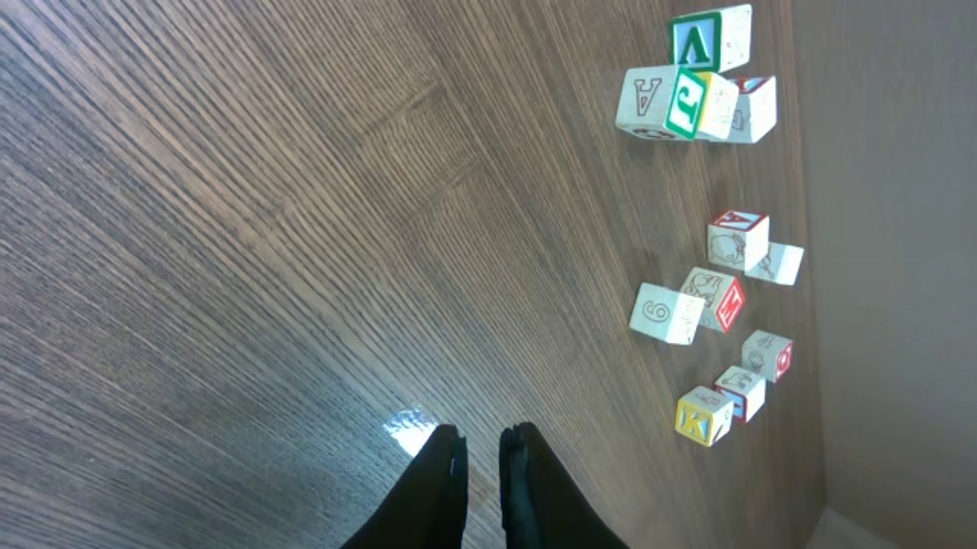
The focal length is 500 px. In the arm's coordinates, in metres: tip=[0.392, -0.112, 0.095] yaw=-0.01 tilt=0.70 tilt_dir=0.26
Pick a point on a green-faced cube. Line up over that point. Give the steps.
Green-faced cube: at (710, 32)
Going straight down, the gripper lands at: (294, 303)
Gap right in the image ≈ 0.211 m
Gap up in the image ≈ 0.109 m
Image right, in the arm's axes = (cos(yaw), sin(yaw)) = (cos(-0.01), sin(-0.01)) = (1.000, -0.010)
Image up, in the arm's axes = (-sin(yaw), cos(yaw)) = (0.010, 1.000)
Move = gap right × image right + gap up × image up = 0.211 × (1.000, -0.010) + 0.109 × (0.010, 1.000) = (0.212, 0.107) m
Goal = tip + move = (0.392, -0.112) + (0.212, 0.107) = (0.604, -0.005) m
Length of the move = √(0.212² + 0.107²) = 0.237 m
Lined up already (within 0.02 m)? 0.237 ≥ 0.02, so no
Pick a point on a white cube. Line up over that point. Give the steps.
White cube: at (666, 313)
Going straight down, the gripper lands at: (294, 303)
Gap right in the image ≈ 0.203 m
Gap up in the image ≈ -0.043 m
Image right, in the arm's axes = (cos(yaw), sin(yaw)) = (cos(-0.01), sin(-0.01)) = (1.000, -0.010)
Image up, in the arm's axes = (-sin(yaw), cos(yaw)) = (0.010, 1.000)
Move = gap right × image right + gap up × image up = 0.203 × (1.000, -0.010) + (-0.043) × (0.010, 1.000) = (0.203, -0.045) m
Goal = tip + move = (0.392, -0.112) + (0.203, -0.045) = (0.595, -0.157) m
Length of the move = √(0.203² + (-0.045)²) = 0.208 m
Lined up already (within 0.02 m)? 0.208 ≥ 0.02, so no
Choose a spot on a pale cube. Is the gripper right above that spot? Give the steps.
Pale cube: at (768, 348)
Going straight down, the gripper lands at: (294, 303)
Gap right in the image ≈ 0.381 m
Gap up in the image ≈ -0.116 m
Image right, in the arm's axes = (cos(yaw), sin(yaw)) = (cos(-0.01), sin(-0.01)) = (1.000, -0.010)
Image up, in the arm's axes = (-sin(yaw), cos(yaw)) = (0.010, 1.000)
Move = gap right × image right + gap up × image up = 0.381 × (1.000, -0.010) + (-0.116) × (0.010, 1.000) = (0.380, -0.120) m
Goal = tip + move = (0.392, -0.112) + (0.380, -0.120) = (0.772, -0.232) m
Length of the move = √(0.380² + (-0.120)²) = 0.398 m
Lined up (within 0.02 m)? 0.398 ≥ 0.02, so no
